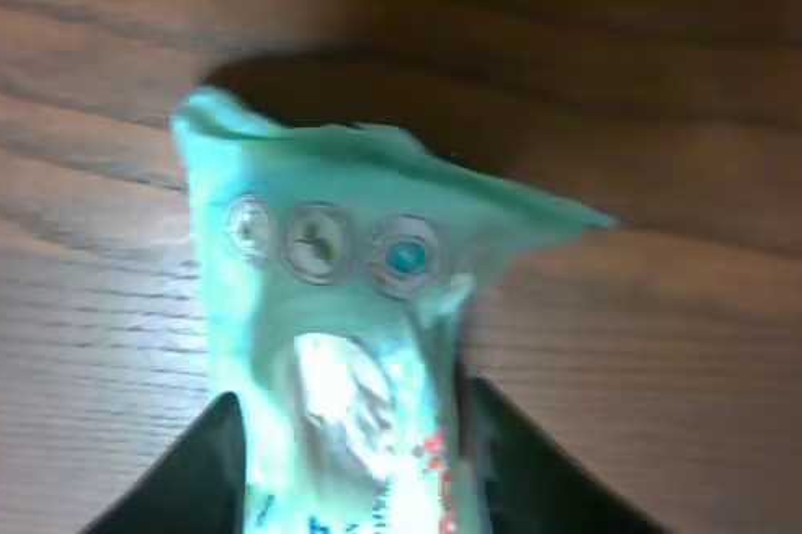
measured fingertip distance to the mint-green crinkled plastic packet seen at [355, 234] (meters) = 0.036
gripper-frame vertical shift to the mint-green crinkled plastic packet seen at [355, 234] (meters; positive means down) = -0.034
